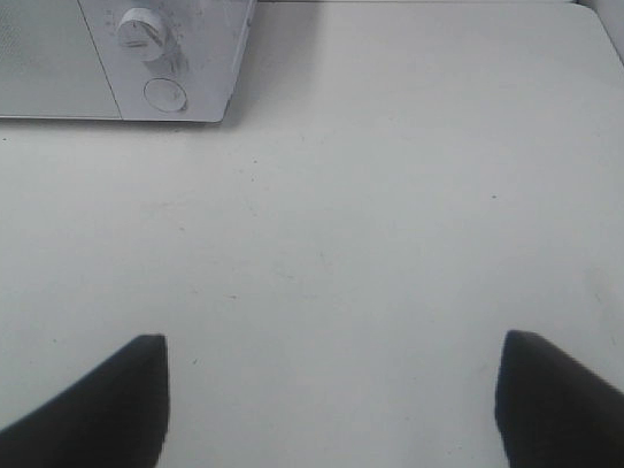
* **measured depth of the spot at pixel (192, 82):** 49.2 cm
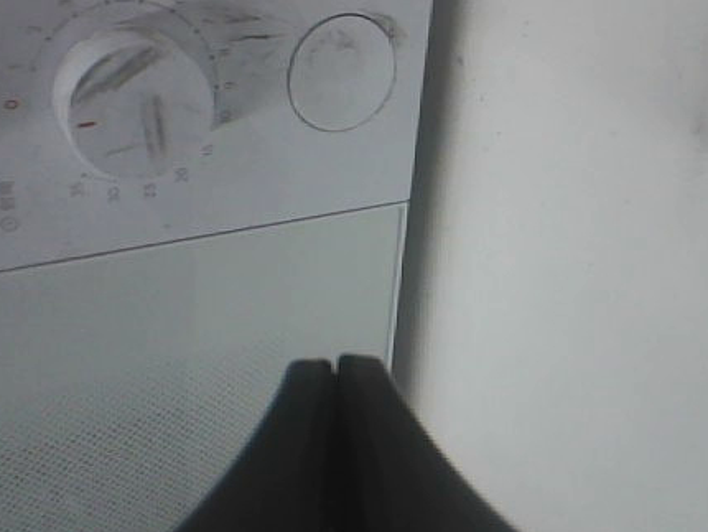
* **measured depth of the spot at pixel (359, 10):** 22.9 cm
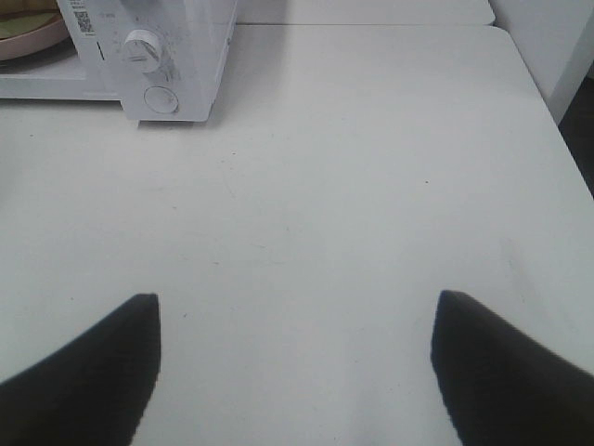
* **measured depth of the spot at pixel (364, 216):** 45.5 cm
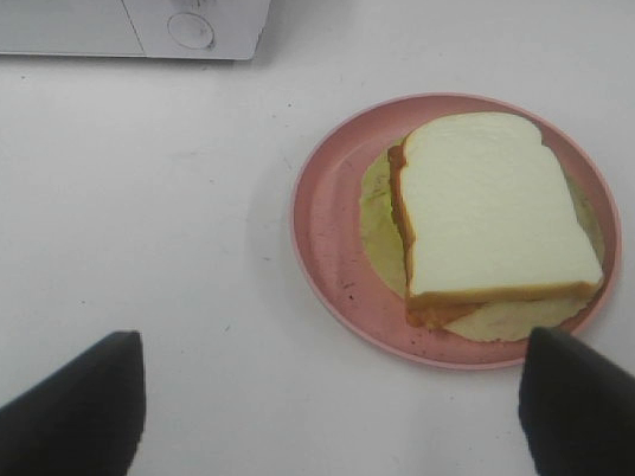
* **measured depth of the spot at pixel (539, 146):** 37.7 cm
